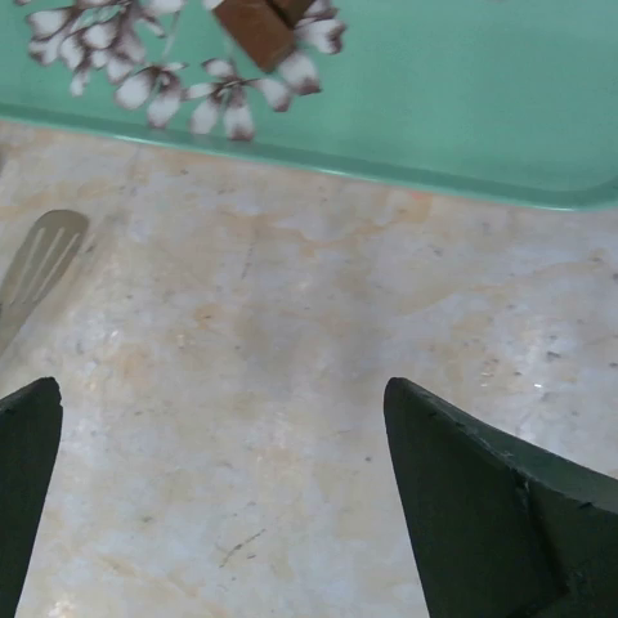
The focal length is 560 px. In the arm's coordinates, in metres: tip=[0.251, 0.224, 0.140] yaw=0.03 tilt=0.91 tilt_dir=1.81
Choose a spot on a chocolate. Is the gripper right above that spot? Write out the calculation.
Chocolate: at (265, 25)
Where the gripper would land: (294, 358)
Offset right in the image ≈ -0.008 m
Offset up in the image ≈ 0.148 m
Image right, in the arm's axes = (cos(yaw), sin(yaw)) = (cos(0.03), sin(0.03)) = (1.000, 0.030)
Image up, in the arm's axes = (-sin(yaw), cos(yaw)) = (-0.030, 1.000)
Move = offset right · image right + offset up · image up = -0.008 · (1.000, 0.030) + 0.148 · (-0.030, 1.000) = (-0.012, 0.148) m
Target = tip + move = (0.251, 0.224) + (-0.012, 0.148) = (0.239, 0.372) m
Length of the move = √((-0.012)² + 0.148²) = 0.148 m
Lined up (within 0.02 m)? 0.148 ≥ 0.02, so no
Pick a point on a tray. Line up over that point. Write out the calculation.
Tray: at (523, 102)
Where the gripper would land: (294, 358)
Offset right in the image ≈ 0.100 m
Offset up in the image ≈ 0.112 m
Image right, in the arm's axes = (cos(yaw), sin(yaw)) = (cos(0.03), sin(0.03)) = (1.000, 0.030)
Image up, in the arm's axes = (-sin(yaw), cos(yaw)) = (-0.030, 1.000)
Move = offset right · image right + offset up · image up = 0.100 · (1.000, 0.030) + 0.112 · (-0.030, 1.000) = (0.097, 0.115) m
Target = tip + move = (0.251, 0.224) + (0.097, 0.115) = (0.348, 0.339) m
Length of the move = √(0.097² + 0.115²) = 0.150 m
Lined up already (within 0.02 m)? 0.150 ≥ 0.02, so no
